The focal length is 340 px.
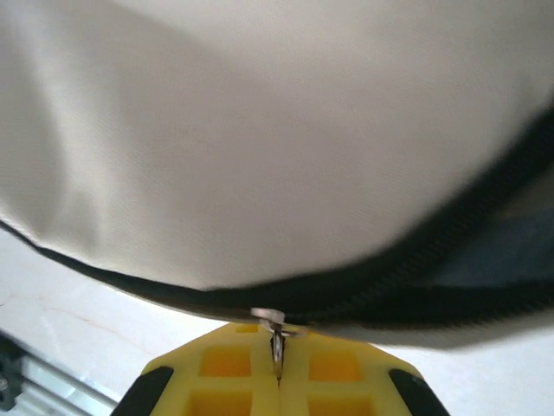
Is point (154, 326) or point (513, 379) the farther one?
point (154, 326)

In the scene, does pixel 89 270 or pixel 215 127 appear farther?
pixel 89 270

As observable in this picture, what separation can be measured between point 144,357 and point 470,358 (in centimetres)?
18.9

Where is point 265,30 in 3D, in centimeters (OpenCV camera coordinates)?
(-0.4, -7.1, 13.6)

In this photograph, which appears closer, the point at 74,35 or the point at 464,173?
the point at 464,173

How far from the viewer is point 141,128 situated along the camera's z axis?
16.5cm

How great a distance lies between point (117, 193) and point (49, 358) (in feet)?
0.550

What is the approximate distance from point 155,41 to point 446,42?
0.395 feet

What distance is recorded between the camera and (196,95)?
153 mm

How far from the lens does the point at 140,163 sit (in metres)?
0.169

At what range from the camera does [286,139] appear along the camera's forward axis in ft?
0.474

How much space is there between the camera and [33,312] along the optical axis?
242 millimetres

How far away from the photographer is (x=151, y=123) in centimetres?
16.3

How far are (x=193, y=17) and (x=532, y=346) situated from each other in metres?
0.203

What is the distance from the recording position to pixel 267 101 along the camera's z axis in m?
0.144

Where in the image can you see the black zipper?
(415, 269)

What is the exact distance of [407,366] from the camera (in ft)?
0.211

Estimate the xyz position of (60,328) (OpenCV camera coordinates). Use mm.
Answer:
(-152, 87, 238)
